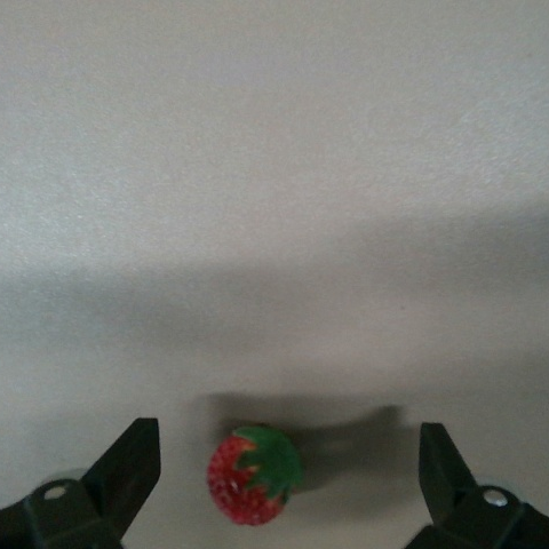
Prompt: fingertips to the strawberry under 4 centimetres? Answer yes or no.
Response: yes

